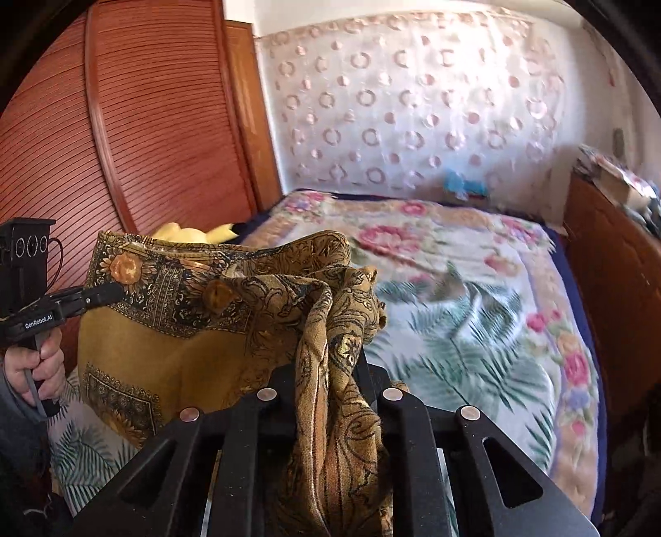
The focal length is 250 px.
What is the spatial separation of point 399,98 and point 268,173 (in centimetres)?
124.0

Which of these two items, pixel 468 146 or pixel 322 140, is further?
pixel 322 140

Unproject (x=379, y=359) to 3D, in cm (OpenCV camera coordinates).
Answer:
(5.6, 8.8, 27.0)

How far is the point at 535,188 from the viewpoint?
1.286 meters

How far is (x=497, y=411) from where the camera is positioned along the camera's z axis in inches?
7.49

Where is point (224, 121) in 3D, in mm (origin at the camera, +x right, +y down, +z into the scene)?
(-504, -768, 975)

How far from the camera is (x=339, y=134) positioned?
5.749ft

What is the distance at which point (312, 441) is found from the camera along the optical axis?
0.061m

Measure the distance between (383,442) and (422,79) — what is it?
1939mm

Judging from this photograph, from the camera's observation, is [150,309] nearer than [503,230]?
Yes

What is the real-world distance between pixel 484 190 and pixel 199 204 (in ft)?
5.650

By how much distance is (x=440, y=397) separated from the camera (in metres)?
0.220

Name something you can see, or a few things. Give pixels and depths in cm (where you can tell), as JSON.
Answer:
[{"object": "bed", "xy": [475, 297], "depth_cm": 60.1}, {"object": "cloth", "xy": [173, 338]}, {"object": "slatted wooden wardrobe", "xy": [124, 124]}]

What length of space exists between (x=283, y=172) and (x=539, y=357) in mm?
2289

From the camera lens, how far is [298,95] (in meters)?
1.644

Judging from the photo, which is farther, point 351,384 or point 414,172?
point 414,172

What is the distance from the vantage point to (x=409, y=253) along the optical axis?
2.915ft

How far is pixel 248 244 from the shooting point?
3.277 ft
